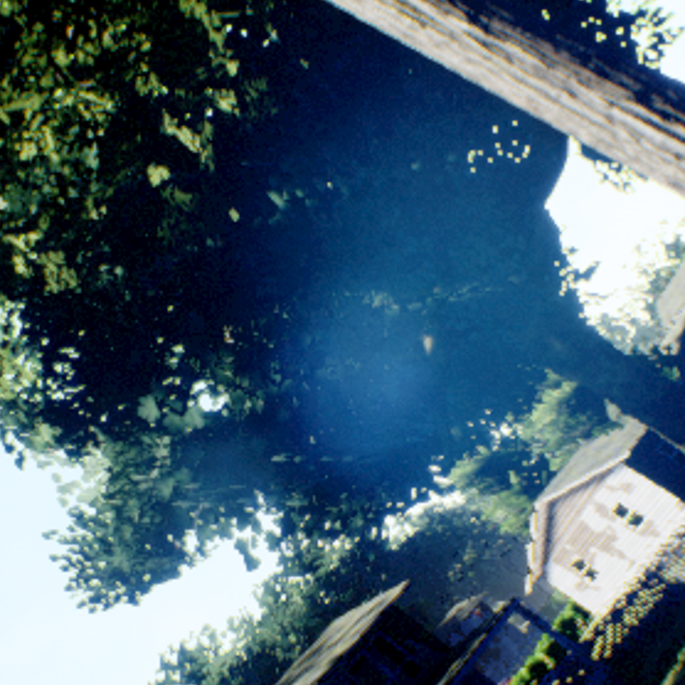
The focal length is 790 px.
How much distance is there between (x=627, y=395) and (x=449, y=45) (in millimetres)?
22219

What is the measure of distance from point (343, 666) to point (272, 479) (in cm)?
1265

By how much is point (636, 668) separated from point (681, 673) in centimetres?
657

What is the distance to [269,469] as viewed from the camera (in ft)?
63.1

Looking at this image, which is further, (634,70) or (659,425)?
(659,425)

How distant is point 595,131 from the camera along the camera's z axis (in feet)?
19.7

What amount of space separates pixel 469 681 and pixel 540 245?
652 inches

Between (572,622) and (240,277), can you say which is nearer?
(240,277)

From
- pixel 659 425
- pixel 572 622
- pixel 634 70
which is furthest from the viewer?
pixel 572 622

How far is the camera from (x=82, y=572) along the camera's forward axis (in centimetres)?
2738

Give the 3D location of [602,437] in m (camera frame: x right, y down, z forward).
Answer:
(13.64, 5.30, 42.57)

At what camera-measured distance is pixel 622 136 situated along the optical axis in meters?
5.89

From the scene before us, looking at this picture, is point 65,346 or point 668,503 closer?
point 65,346

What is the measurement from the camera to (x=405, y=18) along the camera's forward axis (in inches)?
264

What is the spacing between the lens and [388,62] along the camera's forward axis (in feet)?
79.9

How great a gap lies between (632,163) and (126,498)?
1792 cm

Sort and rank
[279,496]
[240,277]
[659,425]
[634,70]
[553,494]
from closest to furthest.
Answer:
[634,70] < [279,496] < [240,277] < [659,425] < [553,494]

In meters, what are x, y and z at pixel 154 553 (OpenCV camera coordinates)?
(-6.51, 7.30, 25.94)

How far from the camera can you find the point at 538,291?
22.7m

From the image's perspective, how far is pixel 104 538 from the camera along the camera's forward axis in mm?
25304

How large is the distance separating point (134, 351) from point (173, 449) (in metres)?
3.46

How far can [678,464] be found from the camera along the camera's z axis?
37.9 meters

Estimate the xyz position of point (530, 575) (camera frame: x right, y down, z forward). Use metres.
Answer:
(10.49, 13.28, 43.75)
